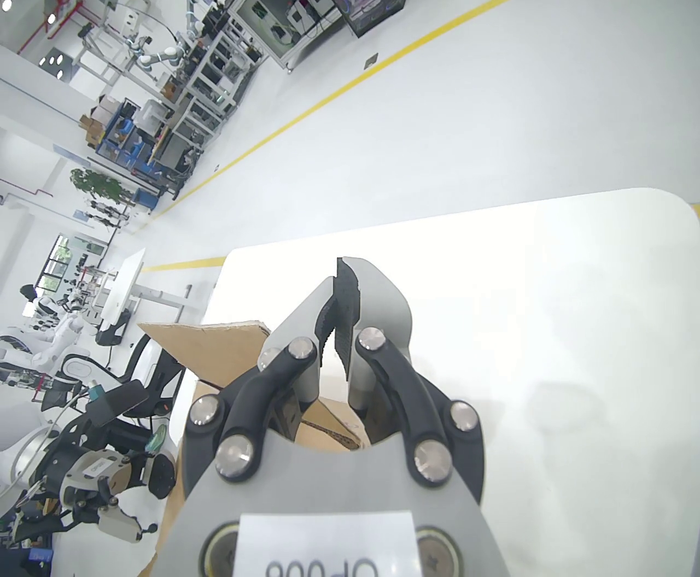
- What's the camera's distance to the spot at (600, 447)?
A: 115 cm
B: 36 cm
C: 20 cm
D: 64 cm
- C: 20 cm
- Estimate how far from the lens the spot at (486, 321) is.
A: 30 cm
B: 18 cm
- A: 30 cm
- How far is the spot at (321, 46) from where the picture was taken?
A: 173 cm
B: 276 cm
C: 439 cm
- B: 276 cm
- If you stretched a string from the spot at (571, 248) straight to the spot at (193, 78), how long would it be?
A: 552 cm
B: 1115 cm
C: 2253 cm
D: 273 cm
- A: 552 cm
